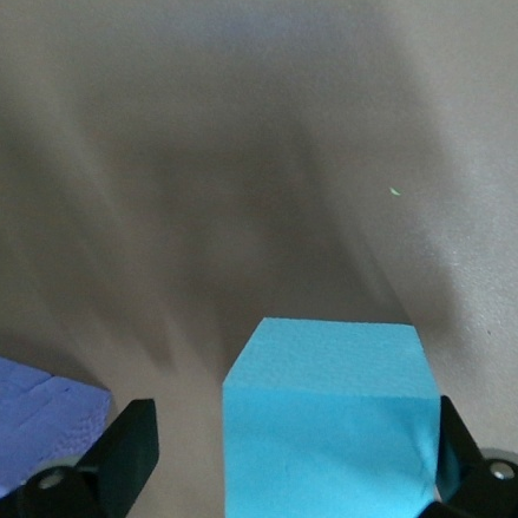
Would moving the gripper right in the camera's view bring it closer to the purple block at (14, 417)?
No.

If the picture stays fixed, which way must the frame move to put the purple block at (14, 417) in the centre, left or right?
Left.

